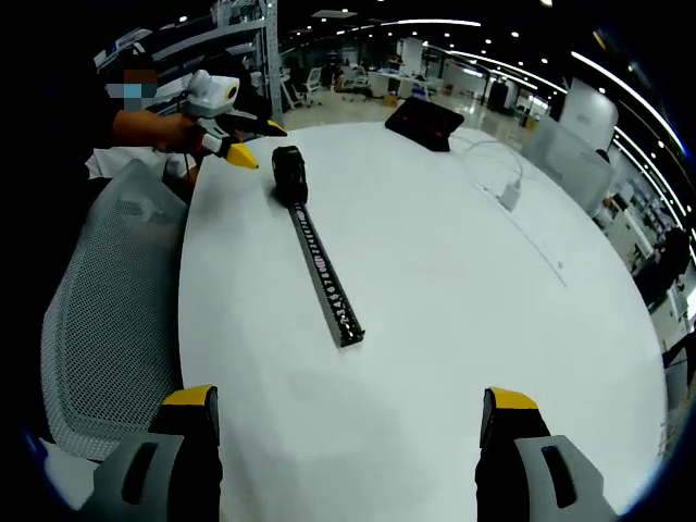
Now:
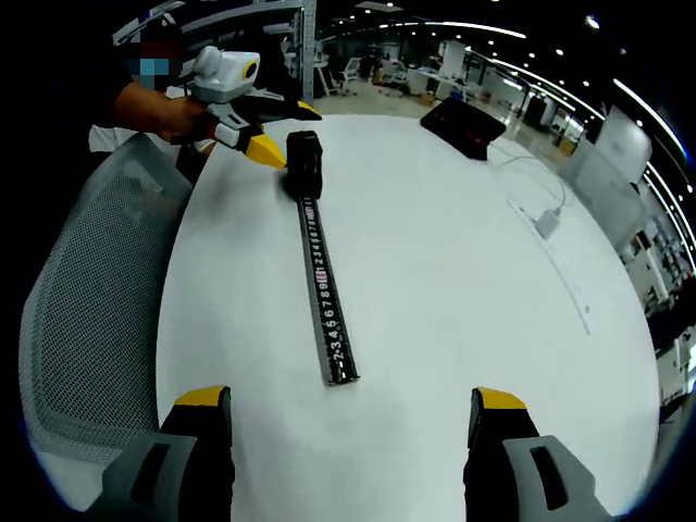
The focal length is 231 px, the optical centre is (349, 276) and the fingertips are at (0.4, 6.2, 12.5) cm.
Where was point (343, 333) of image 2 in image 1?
[350, 311]
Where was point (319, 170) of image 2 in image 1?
[304, 179]
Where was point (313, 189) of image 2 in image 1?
[301, 196]
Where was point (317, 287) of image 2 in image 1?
[319, 275]
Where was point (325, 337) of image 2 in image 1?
[336, 318]
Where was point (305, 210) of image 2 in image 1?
[296, 213]
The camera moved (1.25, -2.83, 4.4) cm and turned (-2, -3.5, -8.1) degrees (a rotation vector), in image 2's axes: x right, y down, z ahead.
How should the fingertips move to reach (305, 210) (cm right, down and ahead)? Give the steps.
In image 1: (296, 213)
Lens distortion: small
Without the rotation = (296, 213) rotated by (2, 3.5, 8.1) degrees = (320, 199)
Disparity in x = 320 - 305 = 15 px
Pixels from centre = 320 - 349 = -29 px
Depth = (focal length * move right - pixels from centre * move ahead) / disparity = (231 * 1.25 - (-29) * 4.4) / 15 = (288.75 - (-127.6)) / 15 = 416.35 / 15 = 27.8 cm
Right of the camera: about -5.6 cm
Down from the camera: about -8.4 cm
Offset = (right, down, depth) - fingertips = (-5.6, -8.4, 27.8) - (0.4, 6.2, 12.5) = (-6.0, -14.6, 15.3) cm
Would closing now pinch that exact spot? no
